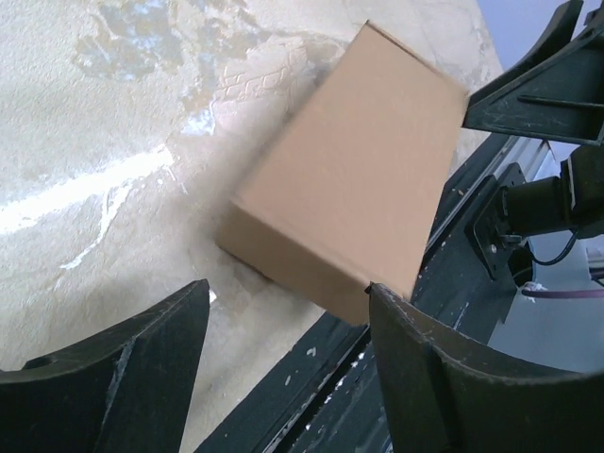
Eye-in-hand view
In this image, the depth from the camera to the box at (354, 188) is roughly 18.6 cm.
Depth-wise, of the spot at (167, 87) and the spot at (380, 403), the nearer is the spot at (167, 87).
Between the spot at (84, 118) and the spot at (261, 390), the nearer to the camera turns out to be the spot at (84, 118).
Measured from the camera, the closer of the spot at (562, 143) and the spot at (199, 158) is the spot at (199, 158).
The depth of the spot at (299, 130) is 18.8 cm.
